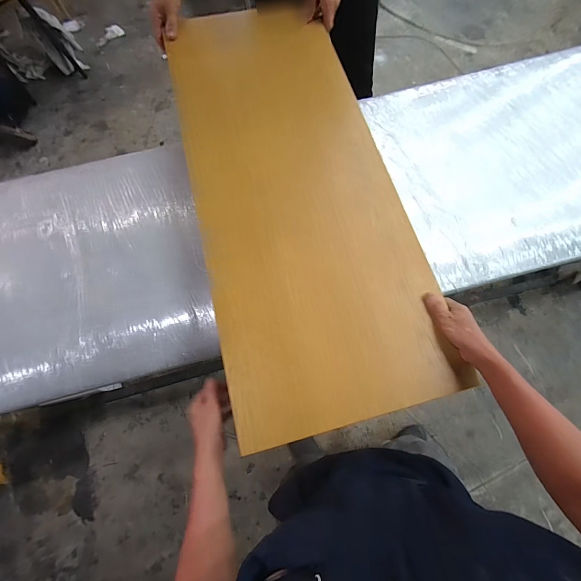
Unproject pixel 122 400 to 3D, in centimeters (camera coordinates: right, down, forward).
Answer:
(-74.1, 49.2, 136.8)

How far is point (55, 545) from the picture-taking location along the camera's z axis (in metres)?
1.243

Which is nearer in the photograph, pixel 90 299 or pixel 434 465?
pixel 434 465

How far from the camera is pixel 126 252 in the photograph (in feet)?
2.451

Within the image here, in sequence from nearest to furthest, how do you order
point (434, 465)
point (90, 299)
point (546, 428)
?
point (546, 428), point (434, 465), point (90, 299)

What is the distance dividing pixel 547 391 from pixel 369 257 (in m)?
1.283

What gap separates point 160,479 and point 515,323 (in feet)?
5.582

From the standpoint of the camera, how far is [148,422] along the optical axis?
4.442 ft

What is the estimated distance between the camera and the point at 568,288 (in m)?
1.320

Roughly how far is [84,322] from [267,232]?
0.470 meters

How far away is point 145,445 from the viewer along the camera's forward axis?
4.325ft

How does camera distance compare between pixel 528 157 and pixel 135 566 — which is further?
pixel 135 566

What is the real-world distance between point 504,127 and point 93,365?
3.894 ft

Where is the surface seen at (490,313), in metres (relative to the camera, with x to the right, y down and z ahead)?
(0.917, 0.107, 1.337)

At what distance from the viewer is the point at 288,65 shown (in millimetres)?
767

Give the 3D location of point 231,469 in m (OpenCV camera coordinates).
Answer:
(-0.240, 0.742, 1.242)

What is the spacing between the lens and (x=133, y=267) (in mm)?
735

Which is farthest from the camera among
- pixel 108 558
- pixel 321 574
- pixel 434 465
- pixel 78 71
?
pixel 78 71

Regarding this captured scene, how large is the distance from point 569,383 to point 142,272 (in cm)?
168.5

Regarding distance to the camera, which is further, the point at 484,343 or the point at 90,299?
the point at 90,299

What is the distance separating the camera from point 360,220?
58.0 centimetres

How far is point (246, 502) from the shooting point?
47.86 inches

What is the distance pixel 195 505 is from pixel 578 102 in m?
1.338
